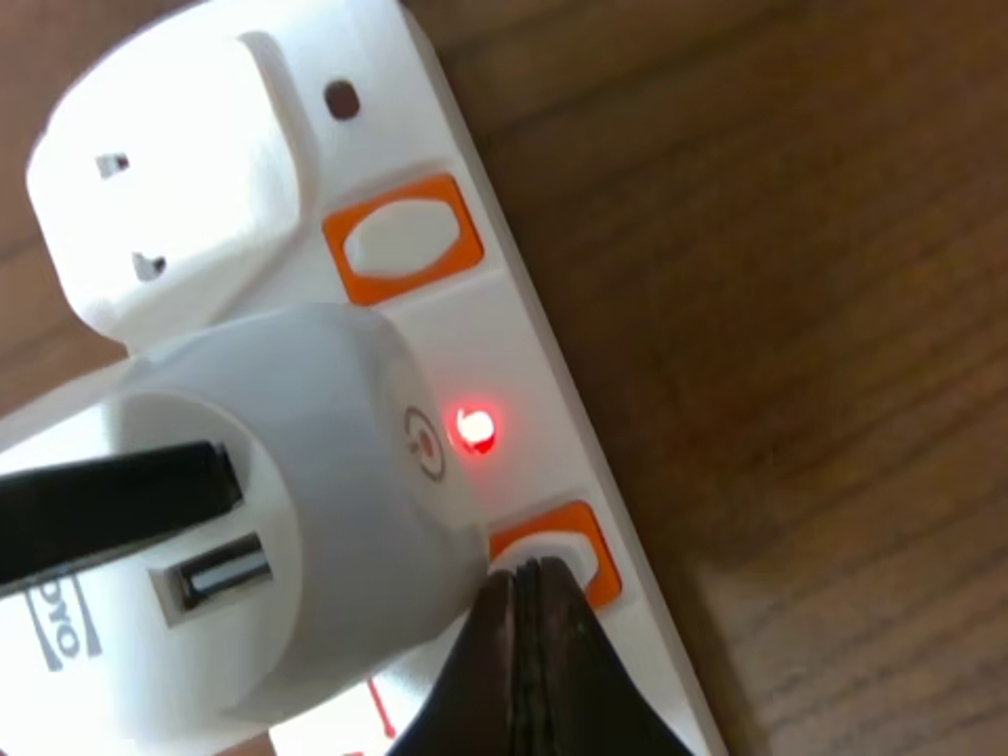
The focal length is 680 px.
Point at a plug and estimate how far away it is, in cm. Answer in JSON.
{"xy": [164, 171], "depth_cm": 10.4}
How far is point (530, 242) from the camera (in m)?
0.12
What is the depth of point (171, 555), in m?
0.07
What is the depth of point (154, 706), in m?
0.07
